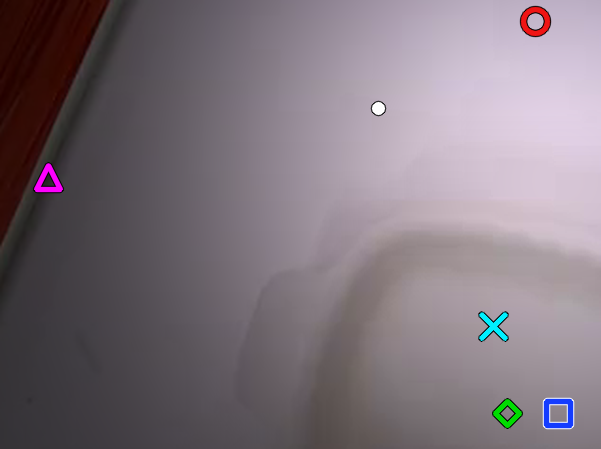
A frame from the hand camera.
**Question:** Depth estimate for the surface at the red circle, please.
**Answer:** Depth: 0.351m.

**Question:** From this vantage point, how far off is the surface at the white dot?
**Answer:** Looks like 0.346m.

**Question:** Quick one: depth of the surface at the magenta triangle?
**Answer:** Estimated at 0.350m.

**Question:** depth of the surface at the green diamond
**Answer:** The surface at the green diamond sits about 0.307m away.

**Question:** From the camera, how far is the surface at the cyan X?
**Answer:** 0.315m or so.

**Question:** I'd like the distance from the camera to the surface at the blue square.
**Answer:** I'd say 0.305m.

